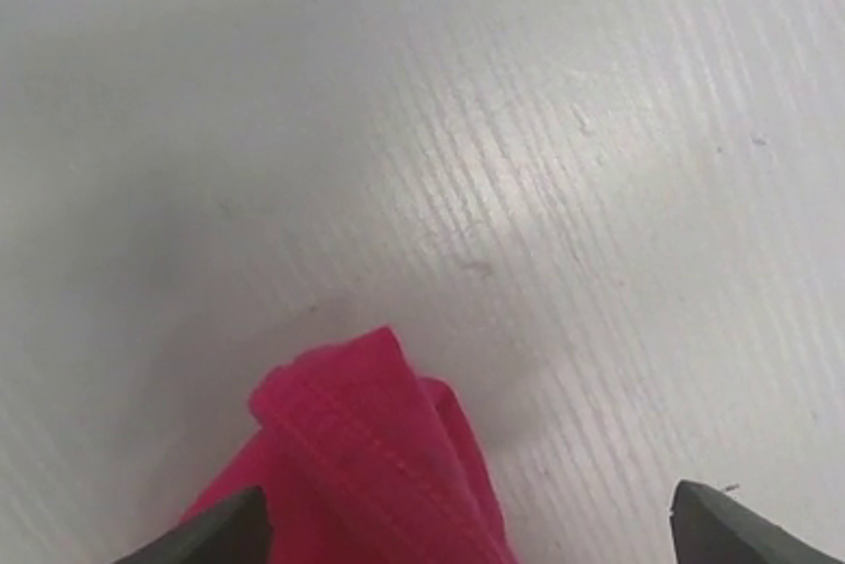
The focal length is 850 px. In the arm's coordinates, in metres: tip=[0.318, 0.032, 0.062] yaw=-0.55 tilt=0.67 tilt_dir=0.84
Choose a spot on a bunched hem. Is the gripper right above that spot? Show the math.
Bunched hem: at (378, 463)
Going straight down, the gripper lands at: (447, 434)
Offset right in the image ~ -0.015 m
Offset up in the image ~ 0.004 m
Image right, in the arm's axes = (cos(yaw), sin(yaw)) = (cos(-0.55), sin(-0.55)) = (0.853, -0.523)
Image up, in the arm's axes = (-sin(yaw), cos(yaw)) = (0.523, 0.853)
Move = offset right * image right + offset up * image up = -0.015 * (0.853, -0.523) + 0.004 * (0.523, 0.853) = (-0.011, 0.011) m
Goal = tip + move = (0.318, 0.032) + (-0.011, 0.011) = (0.307, 0.043) m
Distance to move = sqrt((-0.011)**2 + 0.011**2) = 0.016 m
Lined up (within 0.02 m)? 0.016 < 0.02, so yes
